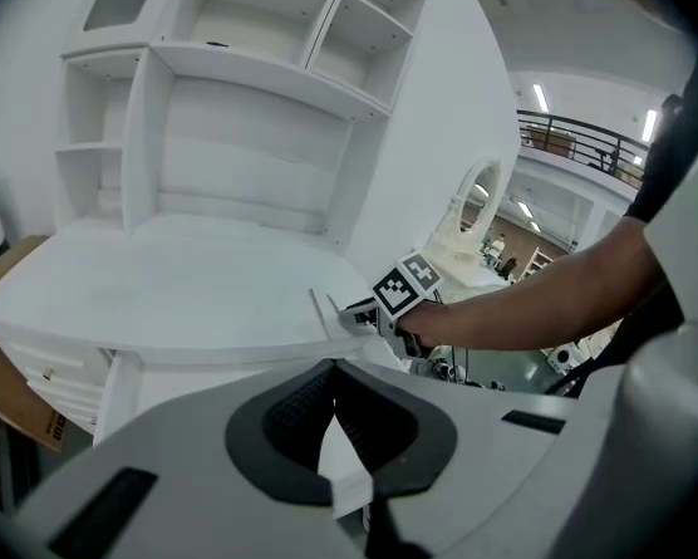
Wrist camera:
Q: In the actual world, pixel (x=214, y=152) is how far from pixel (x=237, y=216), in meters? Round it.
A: roughly 0.26 m
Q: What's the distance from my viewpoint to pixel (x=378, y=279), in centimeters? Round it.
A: roughly 28 cm
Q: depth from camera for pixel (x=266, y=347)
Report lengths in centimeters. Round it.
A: roughly 28 cm
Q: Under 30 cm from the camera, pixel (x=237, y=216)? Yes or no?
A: no
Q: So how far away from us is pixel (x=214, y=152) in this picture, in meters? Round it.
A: roughly 0.48 m
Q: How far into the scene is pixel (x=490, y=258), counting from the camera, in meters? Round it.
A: roughly 5.37 m
